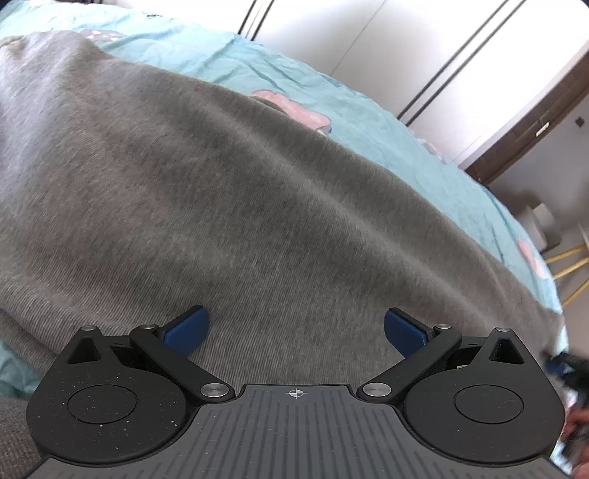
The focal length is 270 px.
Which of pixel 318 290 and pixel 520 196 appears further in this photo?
pixel 520 196

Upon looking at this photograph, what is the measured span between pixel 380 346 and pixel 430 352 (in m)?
0.108

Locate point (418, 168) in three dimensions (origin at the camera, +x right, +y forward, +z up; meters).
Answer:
(0.195, 0.415, 0.122)

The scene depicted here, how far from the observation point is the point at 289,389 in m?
0.062

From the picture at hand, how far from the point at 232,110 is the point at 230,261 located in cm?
11.9

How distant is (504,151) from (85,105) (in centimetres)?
350.4

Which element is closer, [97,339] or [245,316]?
[97,339]

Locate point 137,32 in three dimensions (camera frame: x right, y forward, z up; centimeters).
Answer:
(-21.4, 23.9, 27.9)

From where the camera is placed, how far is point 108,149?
13.4 cm

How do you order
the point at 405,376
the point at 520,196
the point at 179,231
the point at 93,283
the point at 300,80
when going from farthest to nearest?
1. the point at 520,196
2. the point at 300,80
3. the point at 179,231
4. the point at 93,283
5. the point at 405,376

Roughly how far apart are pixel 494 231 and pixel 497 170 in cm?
282.7

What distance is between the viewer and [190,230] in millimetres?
149

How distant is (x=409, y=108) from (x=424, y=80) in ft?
0.592

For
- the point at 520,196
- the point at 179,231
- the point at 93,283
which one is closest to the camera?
the point at 93,283

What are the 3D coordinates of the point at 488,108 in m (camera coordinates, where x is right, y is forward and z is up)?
(1.029, 1.112, 0.734)

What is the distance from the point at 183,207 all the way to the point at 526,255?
2.508 ft

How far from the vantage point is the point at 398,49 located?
3.211 feet

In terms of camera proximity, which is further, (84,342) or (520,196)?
(520,196)

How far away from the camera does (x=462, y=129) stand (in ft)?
4.167

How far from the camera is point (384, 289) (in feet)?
0.637

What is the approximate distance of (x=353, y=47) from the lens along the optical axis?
1.010 metres

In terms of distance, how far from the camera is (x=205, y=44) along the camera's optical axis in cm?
29.0

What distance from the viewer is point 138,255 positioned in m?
0.126
